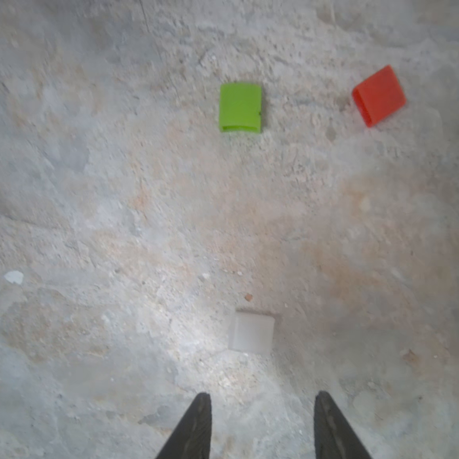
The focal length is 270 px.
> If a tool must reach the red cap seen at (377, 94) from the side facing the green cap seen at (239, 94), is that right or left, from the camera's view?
Left
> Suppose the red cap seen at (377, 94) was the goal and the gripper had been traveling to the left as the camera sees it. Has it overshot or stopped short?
Overshot
